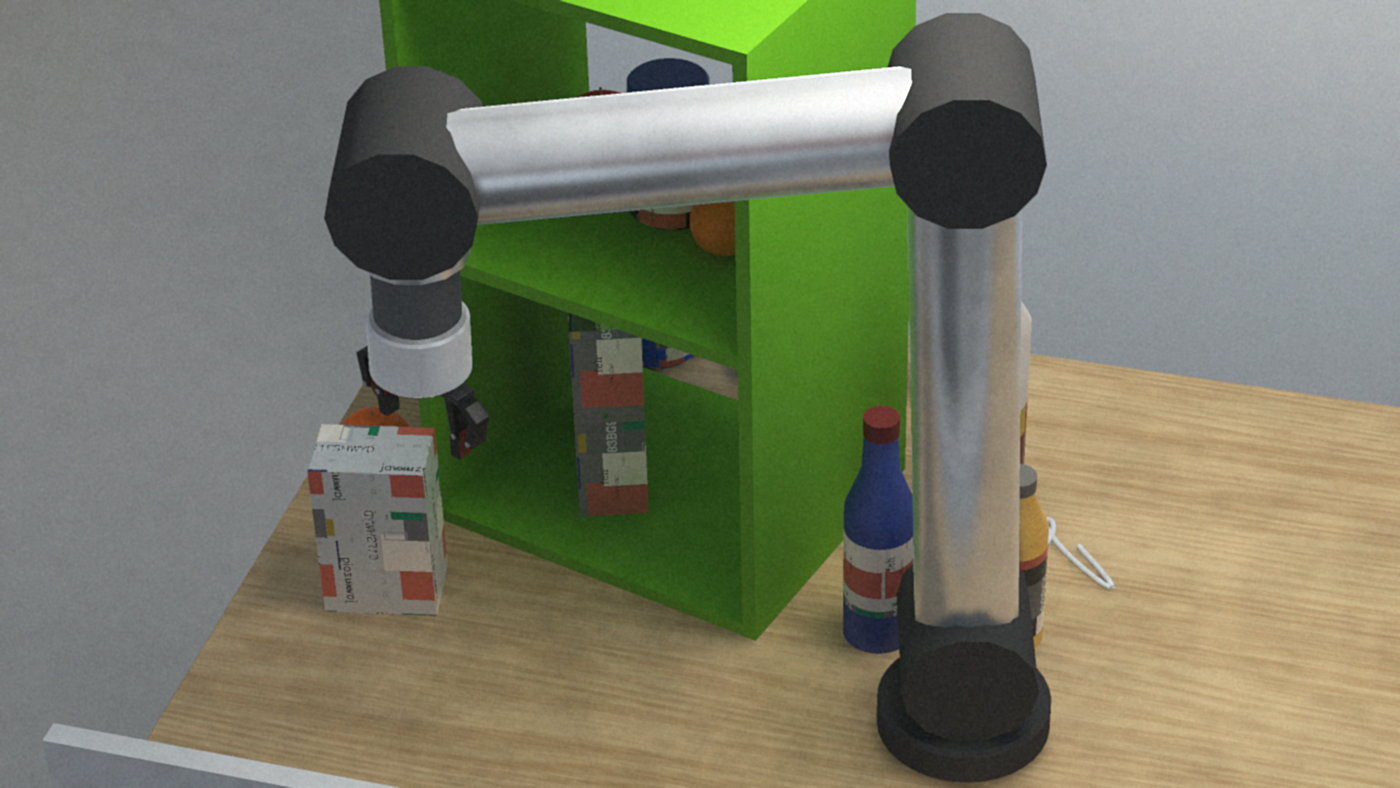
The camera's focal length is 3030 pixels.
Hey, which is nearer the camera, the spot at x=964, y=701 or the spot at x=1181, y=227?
spot at x=964, y=701
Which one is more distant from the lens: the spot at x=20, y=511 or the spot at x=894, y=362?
spot at x=20, y=511
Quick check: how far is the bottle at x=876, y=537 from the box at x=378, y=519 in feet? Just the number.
1.4
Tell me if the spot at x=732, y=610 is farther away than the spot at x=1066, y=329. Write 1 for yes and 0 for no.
0
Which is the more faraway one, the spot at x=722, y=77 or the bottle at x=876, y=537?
spot at x=722, y=77
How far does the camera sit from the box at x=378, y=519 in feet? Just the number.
8.4
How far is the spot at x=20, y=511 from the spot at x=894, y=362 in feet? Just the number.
5.7
